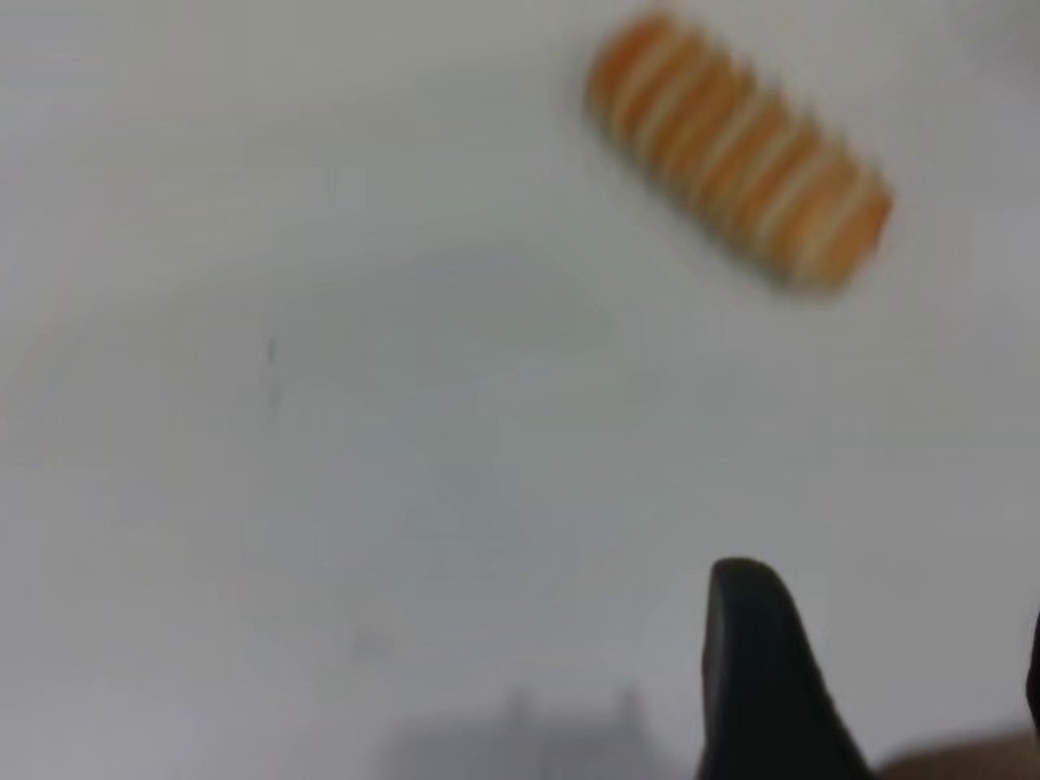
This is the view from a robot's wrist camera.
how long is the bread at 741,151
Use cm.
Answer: 13.5 centimetres
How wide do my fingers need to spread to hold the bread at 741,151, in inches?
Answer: 2.4 inches
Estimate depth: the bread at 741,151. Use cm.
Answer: 39.4 centimetres
